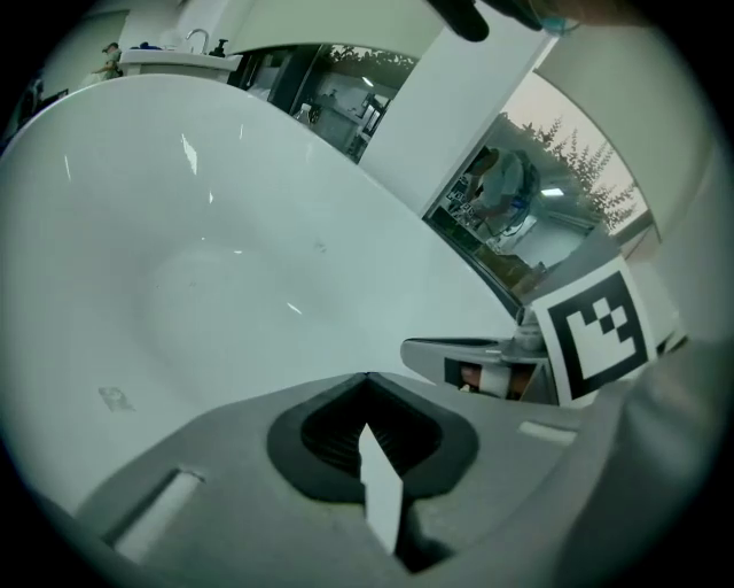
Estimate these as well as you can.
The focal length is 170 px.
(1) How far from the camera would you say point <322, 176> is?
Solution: Approx. 38 cm
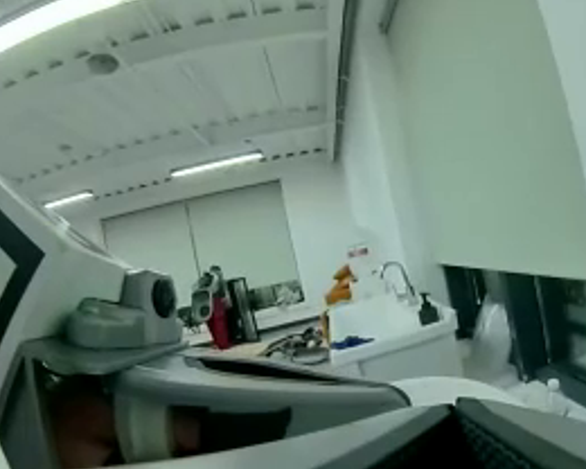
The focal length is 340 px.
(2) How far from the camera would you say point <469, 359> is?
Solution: Approx. 158 cm
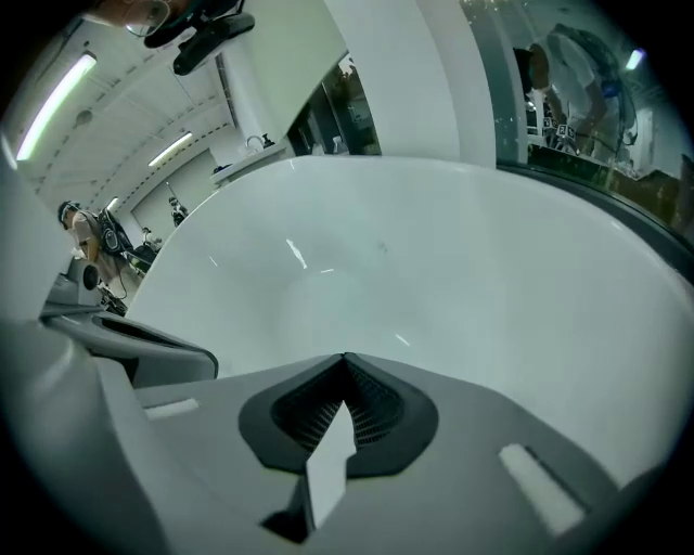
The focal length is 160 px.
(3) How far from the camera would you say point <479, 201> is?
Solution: Approx. 15 cm
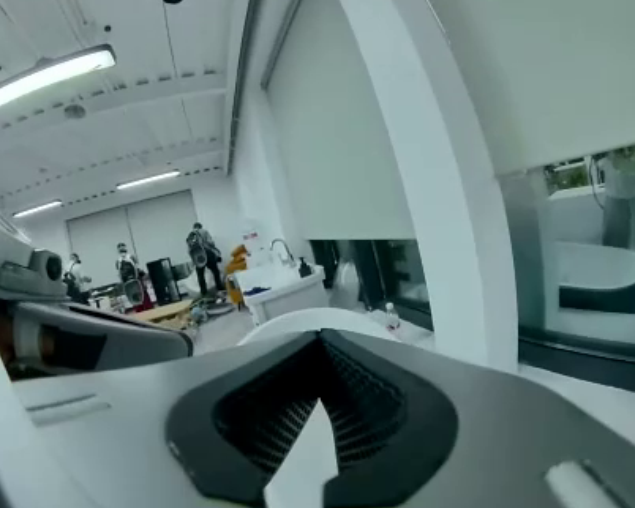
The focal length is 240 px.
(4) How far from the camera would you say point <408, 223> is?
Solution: Approx. 94 cm
